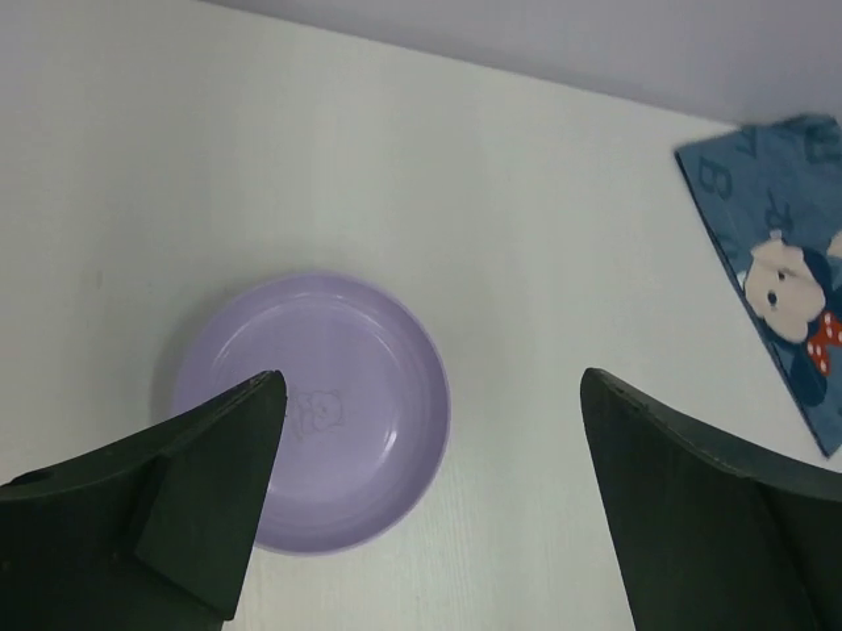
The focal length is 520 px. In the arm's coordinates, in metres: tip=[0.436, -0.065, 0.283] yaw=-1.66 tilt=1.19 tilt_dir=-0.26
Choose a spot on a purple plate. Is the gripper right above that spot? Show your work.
Purple plate: at (363, 439)
Spot straight below the gripper: (297, 432)
Gap right in the image ≈ 0.051 m
Gap up in the image ≈ -0.004 m
Image right, in the arm's axes = (cos(yaw), sin(yaw)) = (cos(-1.66), sin(-1.66)) = (-0.089, -0.996)
Image up, in the arm's axes = (-sin(yaw), cos(yaw)) = (0.996, -0.089)
Move = gap right · image right + gap up · image up = 0.051 · (-0.089, -0.996) + (-0.004) · (0.996, -0.089) = (-0.009, -0.050) m
New position = tip + move = (0.436, -0.065) + (-0.009, -0.050) = (0.427, -0.115) m
Length of the move = √((-0.009)² + (-0.050)²) = 0.051 m
Lined up (within 0.02 m)? 0.051 ≥ 0.02, so no
